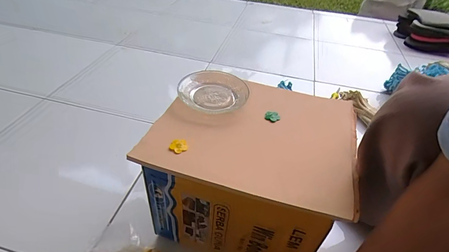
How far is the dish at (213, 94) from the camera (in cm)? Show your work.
Endpoints: (176, 91), (249, 91)
Real span ≈ 12.1 cm
Apparent span = 249 - 176 = 73 px
Focal length ≈ 270 px
Depth = focal length · real span / apparent span = 270 · 12.1 / 73 = 44.8 cm
